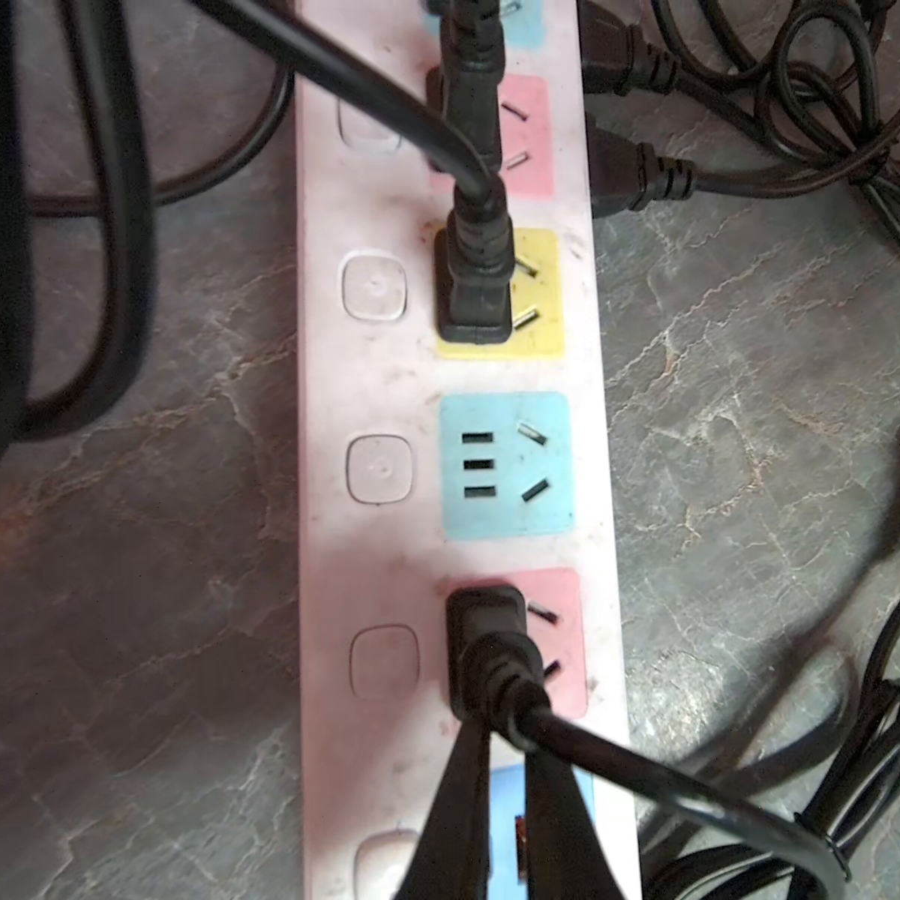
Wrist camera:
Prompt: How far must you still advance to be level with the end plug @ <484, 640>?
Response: 1.6 cm.

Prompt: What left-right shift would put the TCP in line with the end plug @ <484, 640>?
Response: Left by 0.5 cm.

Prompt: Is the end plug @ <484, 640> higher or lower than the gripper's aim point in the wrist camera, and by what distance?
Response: Up by 0.6 cm.

